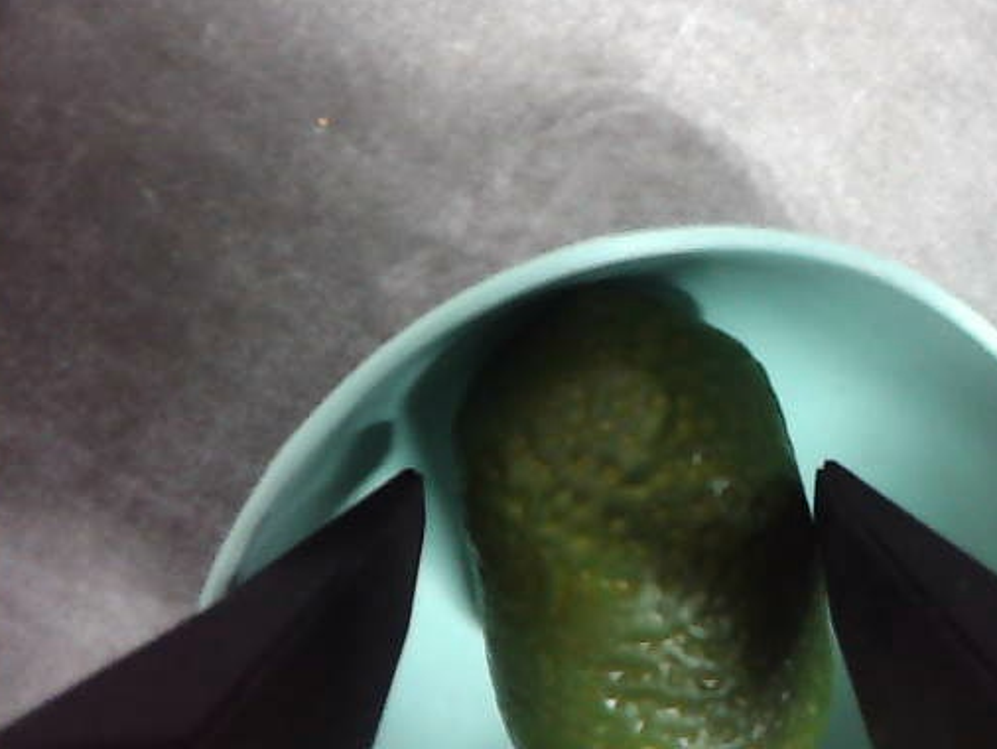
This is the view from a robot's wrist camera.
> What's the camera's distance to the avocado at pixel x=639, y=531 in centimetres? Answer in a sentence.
It's about 10.2 centimeters away.
